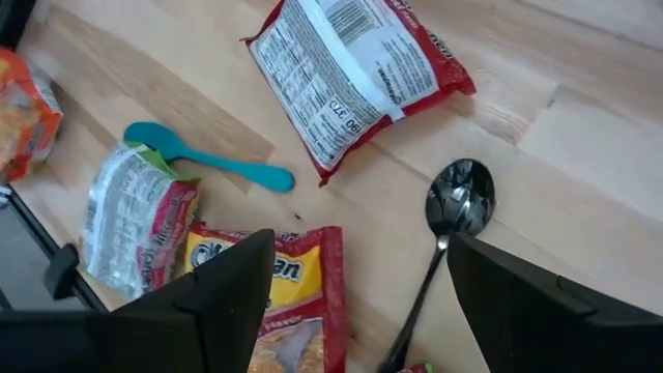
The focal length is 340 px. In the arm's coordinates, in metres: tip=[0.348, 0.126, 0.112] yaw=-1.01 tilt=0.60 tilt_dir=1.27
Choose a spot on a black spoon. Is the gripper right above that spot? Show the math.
Black spoon: at (461, 202)
Going straight down, the gripper lands at: (425, 231)
Gap right in the image ≈ 0.023 m
Gap up in the image ≈ 0.018 m
Image right, in the arm's axes = (cos(yaw), sin(yaw)) = (cos(-1.01), sin(-1.01)) = (0.532, -0.847)
Image up, in the arm's axes = (-sin(yaw), cos(yaw)) = (0.847, 0.532)
Move = gap right · image right + gap up · image up = 0.023 · (0.532, -0.847) + 0.018 · (0.847, 0.532) = (0.027, -0.010) m
Target = tip + move = (0.348, 0.126) + (0.027, -0.010) = (0.375, 0.116) m
Length of the move = √(0.027² + (-0.010)²) = 0.029 m
Lined up (within 0.02 m)? 0.029 ≥ 0.02, so no
